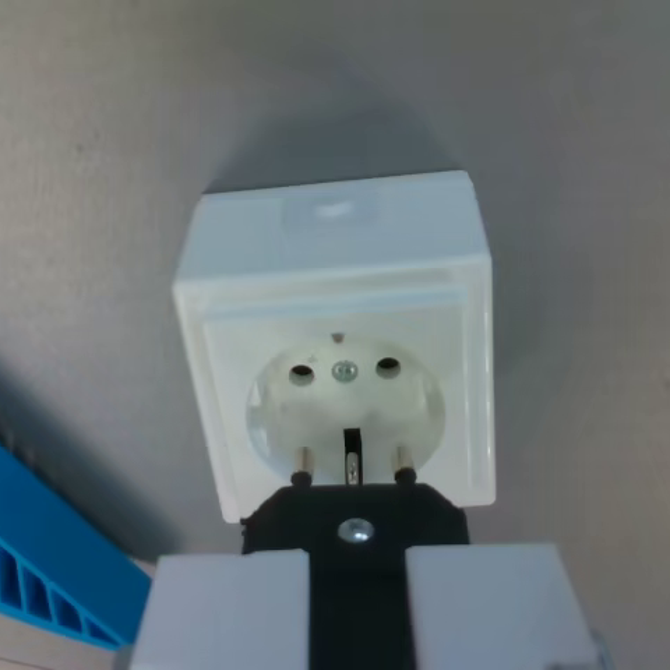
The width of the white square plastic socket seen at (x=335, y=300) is 5.8 cm.
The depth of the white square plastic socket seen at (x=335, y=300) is 15.7 cm.
